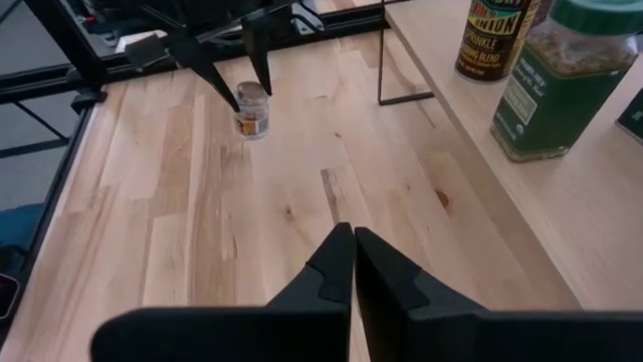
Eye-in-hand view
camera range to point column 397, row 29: 373 mm.
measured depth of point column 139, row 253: 387 mm.
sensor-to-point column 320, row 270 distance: 72 mm.
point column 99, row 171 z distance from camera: 478 mm.
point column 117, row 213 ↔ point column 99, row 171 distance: 96 mm.
